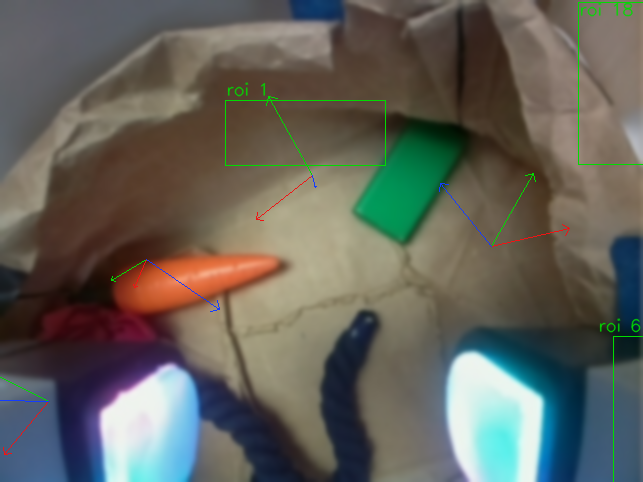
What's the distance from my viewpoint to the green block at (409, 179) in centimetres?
16.1
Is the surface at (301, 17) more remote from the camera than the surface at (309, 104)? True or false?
False
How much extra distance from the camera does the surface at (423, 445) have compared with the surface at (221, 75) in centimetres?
5.2
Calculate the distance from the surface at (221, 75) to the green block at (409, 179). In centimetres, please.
9.8
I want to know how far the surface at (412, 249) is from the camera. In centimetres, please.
17.3
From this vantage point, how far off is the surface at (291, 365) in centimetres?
17.9
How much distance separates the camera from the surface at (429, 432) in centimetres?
16.3
